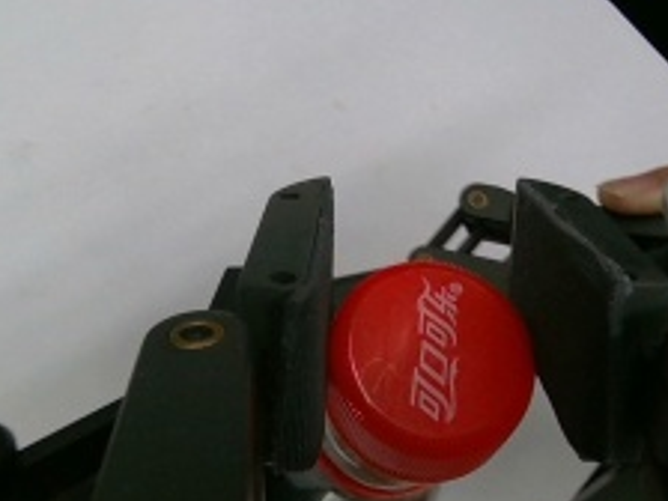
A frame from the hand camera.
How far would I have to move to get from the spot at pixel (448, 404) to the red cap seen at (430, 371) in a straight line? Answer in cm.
0.5 centimeters
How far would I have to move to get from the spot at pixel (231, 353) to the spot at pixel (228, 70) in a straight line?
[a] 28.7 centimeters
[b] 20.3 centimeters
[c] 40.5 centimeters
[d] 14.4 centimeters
a
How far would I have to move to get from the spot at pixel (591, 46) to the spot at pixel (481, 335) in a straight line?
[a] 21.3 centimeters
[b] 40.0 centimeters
b
